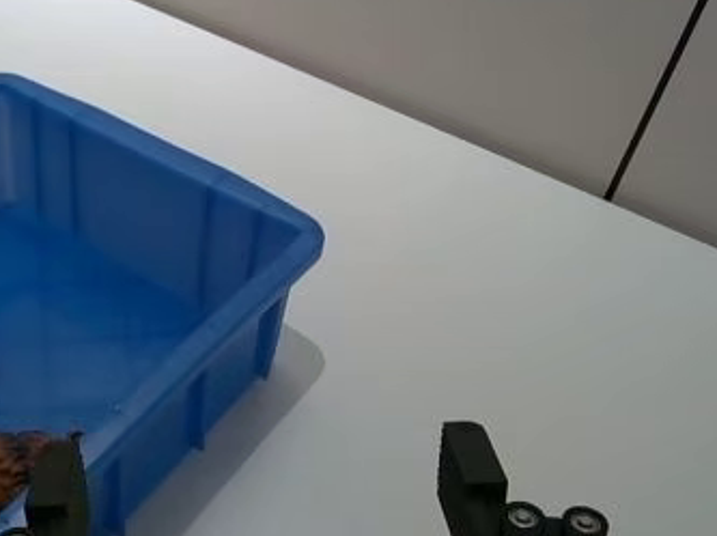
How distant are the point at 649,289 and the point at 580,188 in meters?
0.091

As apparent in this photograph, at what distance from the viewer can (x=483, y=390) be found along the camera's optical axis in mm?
381

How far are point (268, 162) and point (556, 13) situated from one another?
177 mm

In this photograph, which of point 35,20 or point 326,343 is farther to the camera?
point 35,20

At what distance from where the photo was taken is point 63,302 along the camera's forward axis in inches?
14.24

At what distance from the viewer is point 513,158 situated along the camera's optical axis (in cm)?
53.4

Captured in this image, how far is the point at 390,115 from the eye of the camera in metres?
0.535

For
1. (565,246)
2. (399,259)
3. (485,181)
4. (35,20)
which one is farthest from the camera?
(35,20)

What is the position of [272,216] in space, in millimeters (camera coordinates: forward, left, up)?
(328, 34, 20)

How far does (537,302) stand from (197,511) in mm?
205

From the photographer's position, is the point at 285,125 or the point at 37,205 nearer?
the point at 37,205

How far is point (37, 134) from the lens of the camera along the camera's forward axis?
36.7 centimetres

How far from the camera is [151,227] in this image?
1.193 feet

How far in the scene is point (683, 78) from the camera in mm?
466

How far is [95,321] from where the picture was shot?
1.176 feet

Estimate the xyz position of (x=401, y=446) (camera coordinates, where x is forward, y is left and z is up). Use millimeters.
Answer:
(348, -16, -72)

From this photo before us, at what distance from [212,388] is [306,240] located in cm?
6.6

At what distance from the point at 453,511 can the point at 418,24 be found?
1.310 ft

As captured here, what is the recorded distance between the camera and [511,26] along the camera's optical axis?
0.493 metres

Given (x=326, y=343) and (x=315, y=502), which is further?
(x=326, y=343)

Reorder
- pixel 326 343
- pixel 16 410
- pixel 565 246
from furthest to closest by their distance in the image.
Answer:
pixel 565 246 > pixel 326 343 > pixel 16 410

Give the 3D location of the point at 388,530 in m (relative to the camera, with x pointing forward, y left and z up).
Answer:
(0.319, -0.010, -0.097)

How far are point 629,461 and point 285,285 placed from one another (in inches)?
6.57
